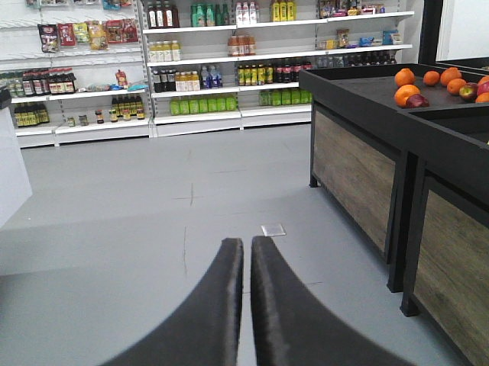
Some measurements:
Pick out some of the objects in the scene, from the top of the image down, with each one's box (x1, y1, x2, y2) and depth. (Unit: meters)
snack bag: [86, 21, 108, 50], 3.870 m
snack bag: [73, 23, 89, 43], 3.838 m
snack bag: [37, 24, 60, 53], 3.796 m
snack bag: [57, 24, 76, 47], 3.843 m
black wooden produce stand: [300, 64, 489, 366], 1.319 m
orange fruit: [440, 67, 462, 86], 1.910 m
orange fruit: [394, 68, 416, 87], 1.889 m
orange fruit: [423, 70, 440, 86], 1.984 m
orange fruit: [447, 79, 467, 95], 1.739 m
red apple: [459, 82, 478, 101], 1.615 m
red apple: [477, 82, 489, 96], 1.538 m
orange fruit: [394, 85, 420, 108], 1.498 m
green bottle: [272, 89, 282, 106], 4.233 m
orange fruit: [475, 92, 489, 103], 1.442 m
red apple: [406, 94, 429, 108], 1.441 m

